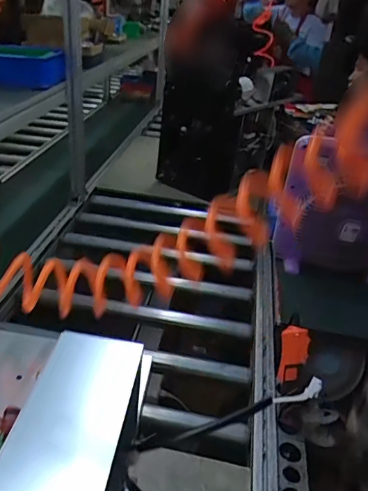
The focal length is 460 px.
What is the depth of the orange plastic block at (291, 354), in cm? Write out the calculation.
Edge pixels: (296, 326), (290, 381)
Physical size ≈ 10.7 cm
Size in the image = sqrt((296 - 290)^2 + (381 - 326)^2) = 55 px
Distance from the camera = focal length * physical size / size in the image = 460 * 10.7 / 55 = 89.5 cm
